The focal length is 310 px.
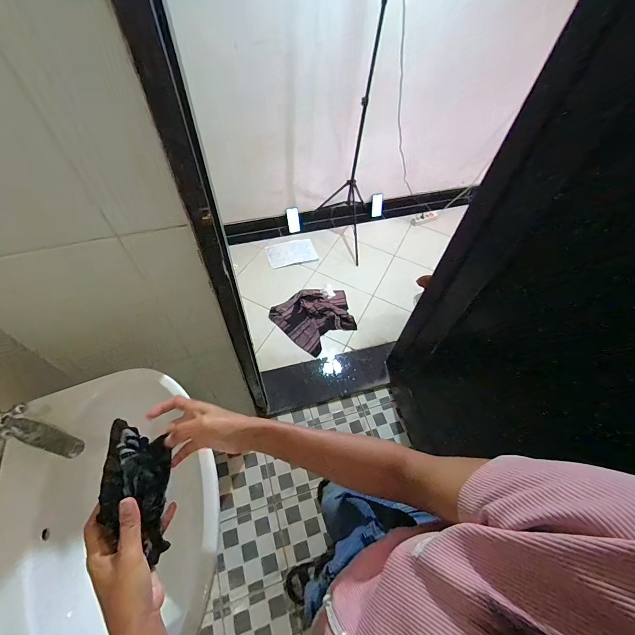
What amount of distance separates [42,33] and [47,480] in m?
0.579

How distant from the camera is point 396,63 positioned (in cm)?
163.3

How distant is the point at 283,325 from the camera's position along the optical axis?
182.4 cm

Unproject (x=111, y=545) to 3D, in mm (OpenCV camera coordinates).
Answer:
(-224, 248, 334)

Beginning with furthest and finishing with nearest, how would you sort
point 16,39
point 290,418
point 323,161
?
point 323,161 > point 290,418 > point 16,39

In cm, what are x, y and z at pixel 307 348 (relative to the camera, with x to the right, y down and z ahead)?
(-5.8, 17.7, 175.1)

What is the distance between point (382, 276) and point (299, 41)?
4.720 ft

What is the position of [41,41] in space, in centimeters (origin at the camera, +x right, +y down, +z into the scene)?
(-26.5, -26.6, 29.6)

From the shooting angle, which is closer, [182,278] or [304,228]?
[182,278]

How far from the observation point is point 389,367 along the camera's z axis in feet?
5.328

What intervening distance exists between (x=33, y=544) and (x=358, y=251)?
2152 millimetres

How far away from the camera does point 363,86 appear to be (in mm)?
1648

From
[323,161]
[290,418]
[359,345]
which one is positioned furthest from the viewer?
[323,161]

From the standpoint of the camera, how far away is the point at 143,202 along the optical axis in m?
0.453

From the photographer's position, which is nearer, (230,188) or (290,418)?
(290,418)

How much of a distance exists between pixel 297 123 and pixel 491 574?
6.942 ft

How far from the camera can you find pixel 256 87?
171.6 centimetres

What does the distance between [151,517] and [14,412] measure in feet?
0.867

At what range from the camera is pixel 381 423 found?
1.549 metres

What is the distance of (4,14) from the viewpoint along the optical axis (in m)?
0.276

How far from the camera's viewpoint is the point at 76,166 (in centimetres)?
38.6

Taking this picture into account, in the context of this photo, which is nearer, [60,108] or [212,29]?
[60,108]

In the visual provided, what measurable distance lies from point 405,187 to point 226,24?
146.7 cm
